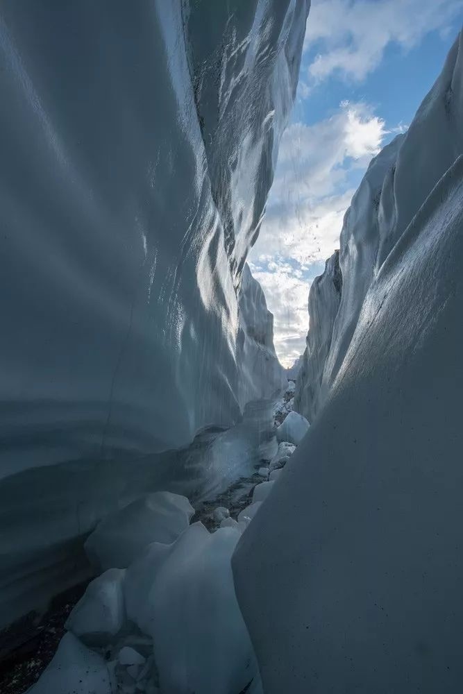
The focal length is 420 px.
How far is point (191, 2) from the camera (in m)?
3.436
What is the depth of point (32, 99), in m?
2.161
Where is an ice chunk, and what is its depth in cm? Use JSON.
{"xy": [138, 529], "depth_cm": 334.5}
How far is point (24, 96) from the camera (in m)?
2.110
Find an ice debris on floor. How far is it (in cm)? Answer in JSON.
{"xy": [99, 608], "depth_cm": 245.4}
